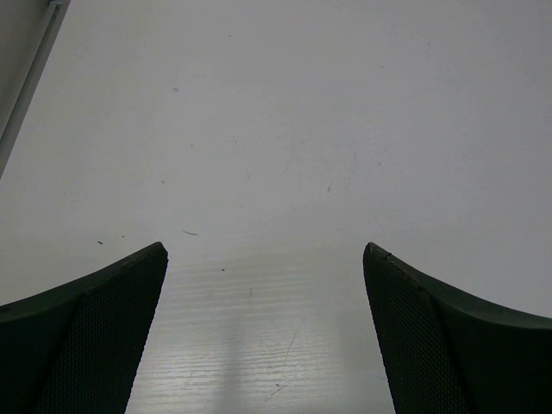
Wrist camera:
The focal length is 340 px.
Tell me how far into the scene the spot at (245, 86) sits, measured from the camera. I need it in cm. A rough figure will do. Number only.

35

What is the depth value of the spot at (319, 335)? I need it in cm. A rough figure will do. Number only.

22

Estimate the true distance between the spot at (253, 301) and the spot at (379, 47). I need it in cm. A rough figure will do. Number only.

30

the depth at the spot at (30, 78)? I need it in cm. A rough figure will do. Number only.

40

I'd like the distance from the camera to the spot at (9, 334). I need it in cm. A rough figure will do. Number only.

6

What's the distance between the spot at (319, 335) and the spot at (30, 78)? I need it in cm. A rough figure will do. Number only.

44

